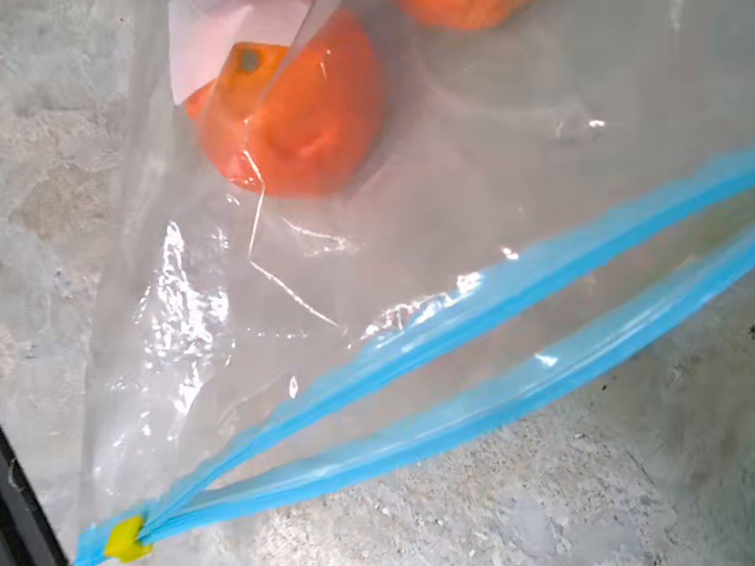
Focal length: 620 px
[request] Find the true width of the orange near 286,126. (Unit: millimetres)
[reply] 71
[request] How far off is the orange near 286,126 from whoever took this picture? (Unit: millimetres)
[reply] 212
